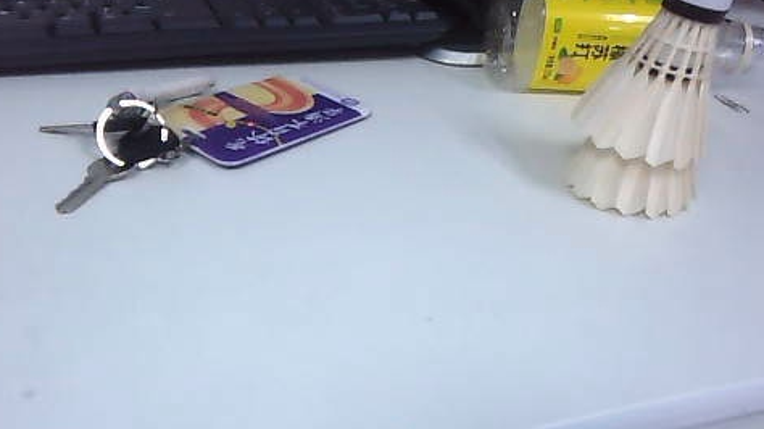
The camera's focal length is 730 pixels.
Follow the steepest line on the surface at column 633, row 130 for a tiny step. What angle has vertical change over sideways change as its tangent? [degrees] 67
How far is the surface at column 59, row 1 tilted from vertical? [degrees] 88
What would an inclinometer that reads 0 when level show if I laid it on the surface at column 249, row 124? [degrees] 1
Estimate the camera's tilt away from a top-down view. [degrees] 58
